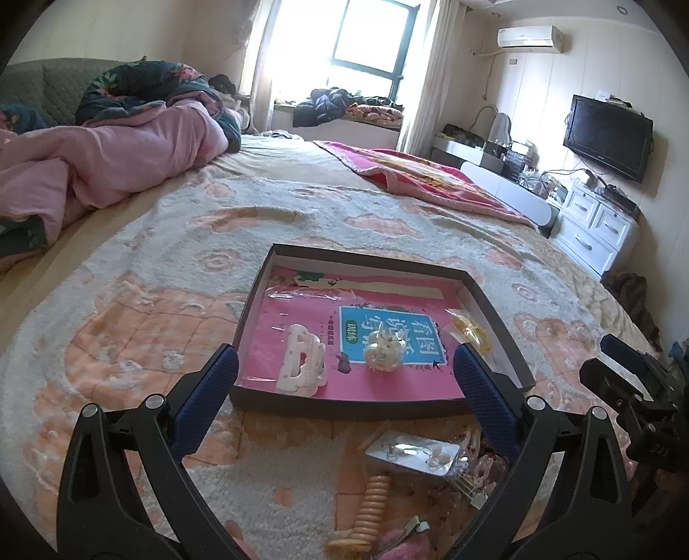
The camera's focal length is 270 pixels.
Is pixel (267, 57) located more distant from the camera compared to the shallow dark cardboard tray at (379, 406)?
Yes
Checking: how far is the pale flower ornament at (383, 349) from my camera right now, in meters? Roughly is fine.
0.24 meters
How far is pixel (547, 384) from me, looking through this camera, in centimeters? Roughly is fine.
26 centimeters
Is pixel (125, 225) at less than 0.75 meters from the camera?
Yes
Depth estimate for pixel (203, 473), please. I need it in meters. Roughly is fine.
0.13 meters
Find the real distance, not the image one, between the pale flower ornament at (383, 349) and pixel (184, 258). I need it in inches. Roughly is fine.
12 inches
